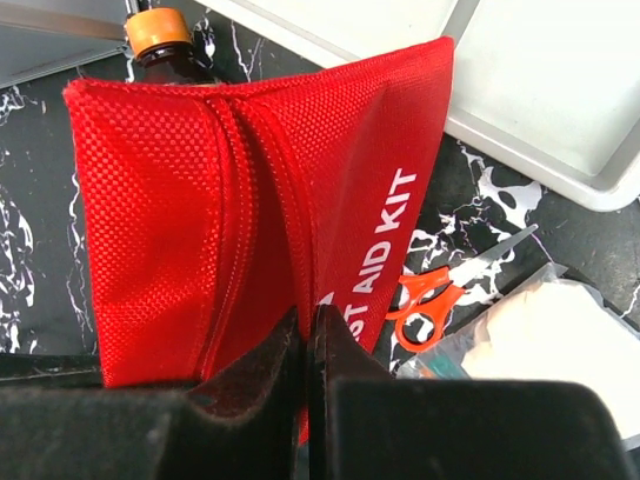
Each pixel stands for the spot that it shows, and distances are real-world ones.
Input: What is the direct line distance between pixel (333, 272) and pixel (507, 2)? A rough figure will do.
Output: 13 centimetres
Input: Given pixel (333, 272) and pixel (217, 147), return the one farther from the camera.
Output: pixel (333, 272)
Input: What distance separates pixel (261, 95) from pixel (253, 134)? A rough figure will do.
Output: 1 centimetre
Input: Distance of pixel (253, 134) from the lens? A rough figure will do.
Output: 10 centimetres
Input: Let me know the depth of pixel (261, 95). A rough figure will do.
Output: 10 centimetres
